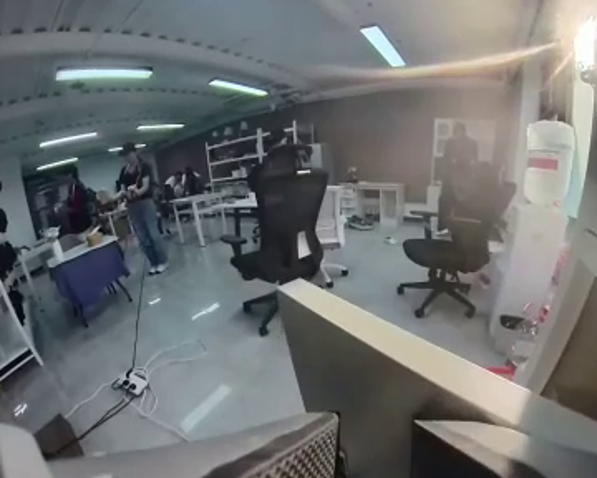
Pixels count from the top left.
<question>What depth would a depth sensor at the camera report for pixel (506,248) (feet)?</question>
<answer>I'd estimate 3.9ft.</answer>
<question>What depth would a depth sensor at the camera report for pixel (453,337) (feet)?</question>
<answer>I'd estimate 4.2ft.</answer>
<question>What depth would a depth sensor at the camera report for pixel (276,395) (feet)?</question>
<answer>I'd estimate 3.8ft.</answer>
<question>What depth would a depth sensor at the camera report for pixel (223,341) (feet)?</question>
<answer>I'd estimate 5.5ft.</answer>
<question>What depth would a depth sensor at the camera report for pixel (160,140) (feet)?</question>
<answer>I'd estimate 24.2ft.</answer>
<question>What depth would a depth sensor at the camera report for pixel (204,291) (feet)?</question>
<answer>I'd estimate 8.5ft.</answer>
